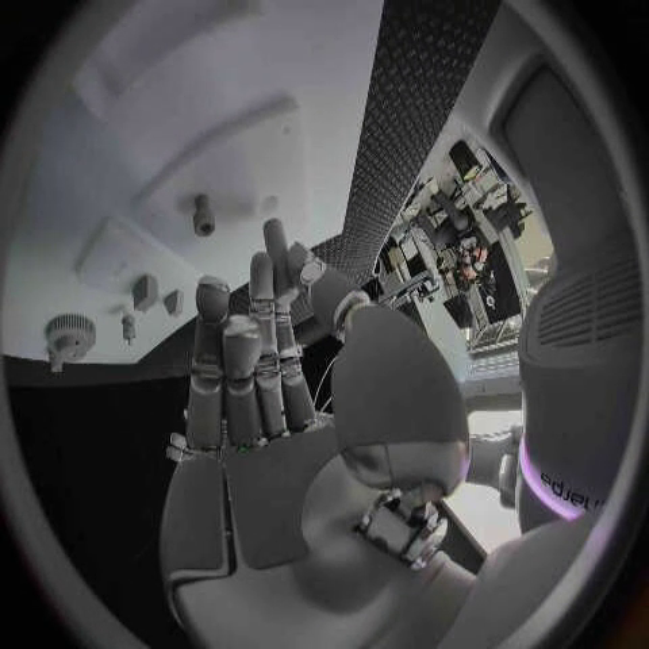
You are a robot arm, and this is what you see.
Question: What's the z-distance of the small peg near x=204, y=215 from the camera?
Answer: Roughly 8.8 cm.

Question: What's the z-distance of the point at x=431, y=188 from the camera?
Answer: Roughly 184.6 cm.

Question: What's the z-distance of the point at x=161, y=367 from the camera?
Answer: Roughly 29.6 cm.

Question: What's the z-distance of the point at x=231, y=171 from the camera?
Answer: Roughly 9.0 cm.

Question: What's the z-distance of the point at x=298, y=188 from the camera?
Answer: Roughly 13.5 cm.

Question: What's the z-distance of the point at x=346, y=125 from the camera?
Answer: Roughly 10.1 cm.

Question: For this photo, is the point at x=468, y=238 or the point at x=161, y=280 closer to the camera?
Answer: The point at x=161, y=280.

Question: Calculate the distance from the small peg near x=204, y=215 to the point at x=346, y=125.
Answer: Roughly 11.0 cm.

